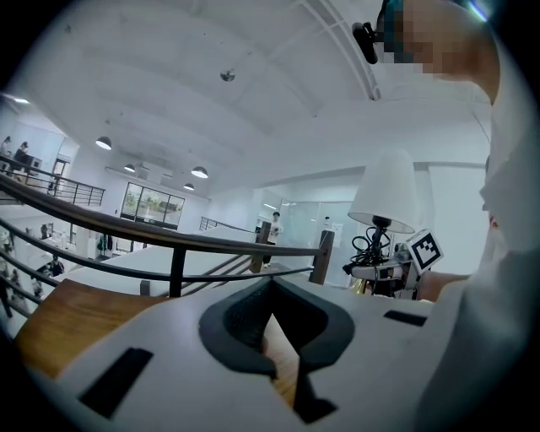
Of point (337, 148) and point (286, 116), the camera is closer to point (337, 148).
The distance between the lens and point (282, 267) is 3.89 metres.
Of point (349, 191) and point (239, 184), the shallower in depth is point (349, 191).
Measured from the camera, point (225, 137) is 3.32 metres away.
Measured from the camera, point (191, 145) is 3.65 metres away.
